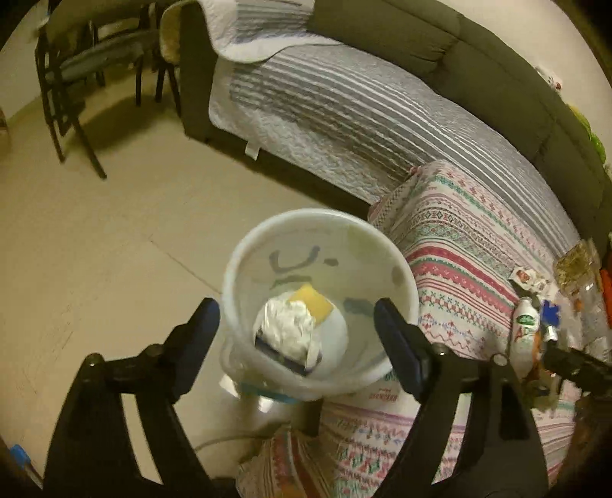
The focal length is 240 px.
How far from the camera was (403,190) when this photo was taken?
1.416 feet

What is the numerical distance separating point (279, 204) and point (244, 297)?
44.8 cm

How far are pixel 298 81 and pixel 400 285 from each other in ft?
1.489

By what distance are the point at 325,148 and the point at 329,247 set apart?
0.322 meters

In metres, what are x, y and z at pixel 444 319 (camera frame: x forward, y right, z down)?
(0.192, 0.147, 0.078)

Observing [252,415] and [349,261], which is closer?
[349,261]

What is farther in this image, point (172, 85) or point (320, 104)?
point (172, 85)

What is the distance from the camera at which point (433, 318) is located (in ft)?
0.636

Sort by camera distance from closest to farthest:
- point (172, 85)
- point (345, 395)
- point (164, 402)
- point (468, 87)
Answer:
point (164, 402)
point (345, 395)
point (468, 87)
point (172, 85)

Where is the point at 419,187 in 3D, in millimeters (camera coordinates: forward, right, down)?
(359, 211, -92)

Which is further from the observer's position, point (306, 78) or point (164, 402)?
point (306, 78)

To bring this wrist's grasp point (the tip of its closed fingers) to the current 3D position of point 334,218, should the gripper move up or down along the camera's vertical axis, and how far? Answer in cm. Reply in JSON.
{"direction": "up", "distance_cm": 5.9}

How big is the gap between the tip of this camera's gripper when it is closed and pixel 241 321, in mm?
75

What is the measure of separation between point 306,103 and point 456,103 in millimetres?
636

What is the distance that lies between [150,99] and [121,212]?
0.812 meters

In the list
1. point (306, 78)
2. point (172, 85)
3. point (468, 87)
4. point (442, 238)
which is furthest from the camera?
point (172, 85)

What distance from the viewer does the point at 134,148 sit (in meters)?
0.683

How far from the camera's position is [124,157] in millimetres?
649

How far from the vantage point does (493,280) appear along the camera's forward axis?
0.773ft

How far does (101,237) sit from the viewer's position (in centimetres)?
47.9

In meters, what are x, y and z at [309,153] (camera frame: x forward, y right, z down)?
(0.552, 0.030, -0.216)

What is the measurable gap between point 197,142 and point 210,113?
0.187 m

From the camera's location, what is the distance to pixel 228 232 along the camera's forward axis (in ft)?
1.879

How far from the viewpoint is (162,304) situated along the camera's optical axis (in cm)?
43.9

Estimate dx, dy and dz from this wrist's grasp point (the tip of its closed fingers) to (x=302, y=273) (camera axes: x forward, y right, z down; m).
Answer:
(0.216, 0.009, 0.013)

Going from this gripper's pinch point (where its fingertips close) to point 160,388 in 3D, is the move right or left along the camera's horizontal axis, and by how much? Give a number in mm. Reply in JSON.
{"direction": "left", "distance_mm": 44}

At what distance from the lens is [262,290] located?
32.0 cm
